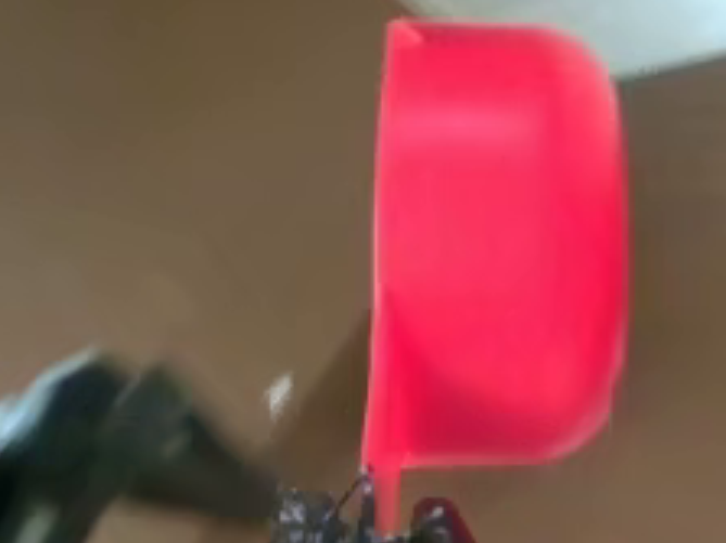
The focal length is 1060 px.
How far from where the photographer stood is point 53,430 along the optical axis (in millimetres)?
358

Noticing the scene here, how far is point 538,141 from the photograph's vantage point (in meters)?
0.097

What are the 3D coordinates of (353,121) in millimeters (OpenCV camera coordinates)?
(-9, -158, 1096)

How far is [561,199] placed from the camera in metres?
0.097

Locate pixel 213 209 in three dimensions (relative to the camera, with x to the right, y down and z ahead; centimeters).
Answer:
(-14.7, -6.3, 105.3)

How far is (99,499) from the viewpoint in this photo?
0.346 metres

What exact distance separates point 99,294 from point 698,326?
23.67 inches

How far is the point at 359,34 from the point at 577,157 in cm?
102.3

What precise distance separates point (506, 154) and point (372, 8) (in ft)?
3.392

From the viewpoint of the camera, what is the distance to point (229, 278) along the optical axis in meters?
1.064

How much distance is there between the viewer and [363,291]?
3.639 ft

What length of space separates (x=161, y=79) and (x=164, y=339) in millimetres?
253

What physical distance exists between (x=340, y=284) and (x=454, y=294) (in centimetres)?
100.6

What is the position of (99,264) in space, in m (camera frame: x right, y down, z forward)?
(-0.251, -0.008, 1.021)

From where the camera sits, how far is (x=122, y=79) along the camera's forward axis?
39.90 inches

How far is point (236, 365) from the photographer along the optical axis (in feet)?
3.479

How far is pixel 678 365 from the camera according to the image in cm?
61.4
